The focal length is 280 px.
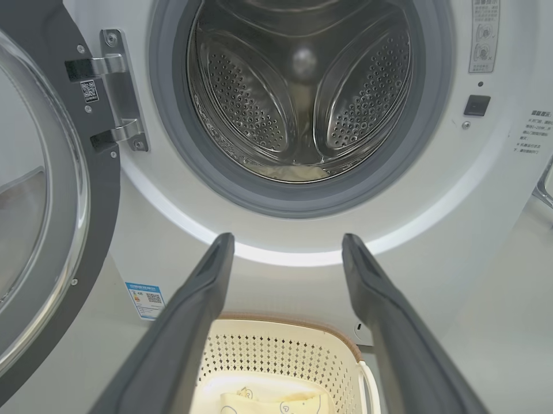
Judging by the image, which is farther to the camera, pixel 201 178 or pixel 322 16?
pixel 201 178

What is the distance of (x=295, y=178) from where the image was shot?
399 millimetres

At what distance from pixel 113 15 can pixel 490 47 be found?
38.0cm

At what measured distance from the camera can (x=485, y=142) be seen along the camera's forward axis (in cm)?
30.2

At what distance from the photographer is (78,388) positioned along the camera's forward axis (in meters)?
0.498

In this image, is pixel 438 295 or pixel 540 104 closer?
pixel 540 104

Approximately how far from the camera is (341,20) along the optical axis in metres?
0.272

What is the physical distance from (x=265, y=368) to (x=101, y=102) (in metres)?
0.455

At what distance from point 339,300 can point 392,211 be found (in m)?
0.181

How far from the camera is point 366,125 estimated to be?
0.338m

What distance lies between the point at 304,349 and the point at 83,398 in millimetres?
390

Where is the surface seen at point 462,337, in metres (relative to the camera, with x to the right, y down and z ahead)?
(0.390, 0.276, 0.575)

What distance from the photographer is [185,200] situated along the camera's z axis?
0.414m

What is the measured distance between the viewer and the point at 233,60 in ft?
1.041

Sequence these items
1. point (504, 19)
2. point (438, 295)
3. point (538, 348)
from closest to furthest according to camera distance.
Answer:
point (504, 19), point (438, 295), point (538, 348)

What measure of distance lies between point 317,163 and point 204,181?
156mm

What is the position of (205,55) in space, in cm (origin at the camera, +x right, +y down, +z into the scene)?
(-7.9, -17.0, 31.1)

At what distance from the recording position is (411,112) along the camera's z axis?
11.97 inches

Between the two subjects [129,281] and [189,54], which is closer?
[189,54]

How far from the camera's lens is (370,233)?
40.1 centimetres

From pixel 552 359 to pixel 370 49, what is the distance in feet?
2.310

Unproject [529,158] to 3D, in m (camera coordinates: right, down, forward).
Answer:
(0.280, -0.053, 0.294)

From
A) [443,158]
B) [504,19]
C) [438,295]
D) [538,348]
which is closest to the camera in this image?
[504,19]
